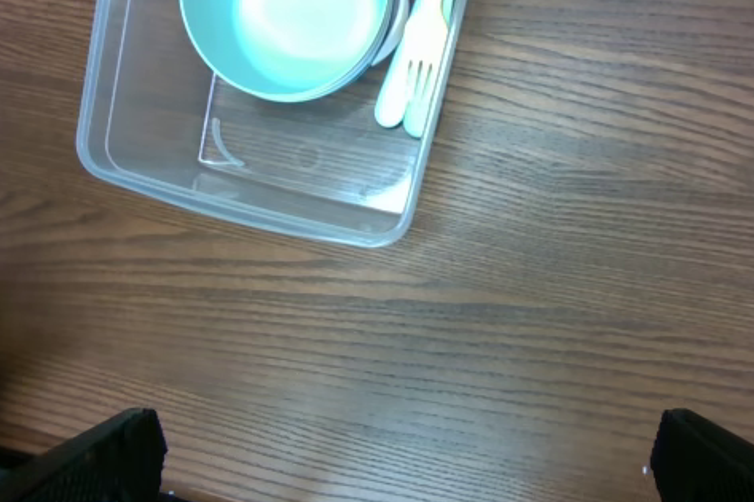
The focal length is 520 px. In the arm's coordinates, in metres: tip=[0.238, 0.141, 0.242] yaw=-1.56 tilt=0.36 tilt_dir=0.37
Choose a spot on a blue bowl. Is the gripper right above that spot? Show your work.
Blue bowl: at (286, 21)
Where the gripper would land: (452, 269)
Offset right in the picture ≈ -0.108 m
Offset up in the picture ≈ 0.159 m
Picture right, in the arm's axes = (cos(yaw), sin(yaw)) = (cos(-1.56), sin(-1.56)) = (0.011, -1.000)
Picture up, in the arm's axes = (-sin(yaw), cos(yaw)) = (1.000, 0.011)
Move = offset right × picture right + offset up × picture up = -0.108 × (0.011, -1.000) + 0.159 × (1.000, 0.011) = (0.158, 0.110) m
Target = tip + move = (0.238, 0.141) + (0.158, 0.110) = (0.396, 0.251) m
Distance to move = √(0.158² + 0.110²) = 0.193 m
Lined up (within 0.02 m)? 0.193 ≥ 0.02, so no
